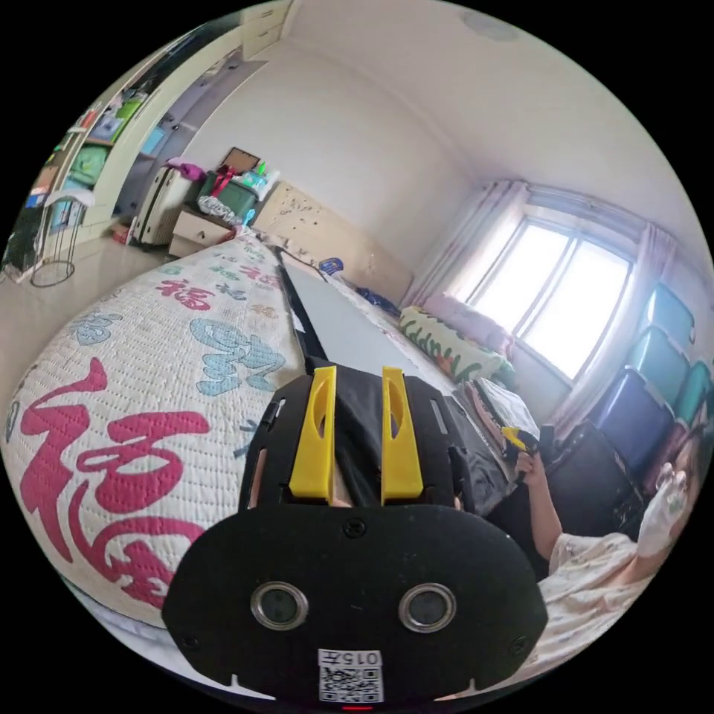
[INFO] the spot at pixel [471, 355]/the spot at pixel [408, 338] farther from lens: spot at pixel [408, 338]
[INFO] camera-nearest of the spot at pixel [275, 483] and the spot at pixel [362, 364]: spot at pixel [275, 483]
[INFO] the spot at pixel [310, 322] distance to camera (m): 0.6
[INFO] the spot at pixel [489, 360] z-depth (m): 1.3
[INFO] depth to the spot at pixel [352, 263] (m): 2.6
